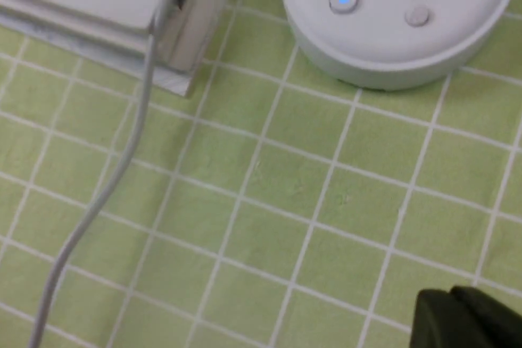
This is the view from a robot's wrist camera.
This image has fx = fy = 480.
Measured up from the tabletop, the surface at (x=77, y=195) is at 0.0 centimetres.
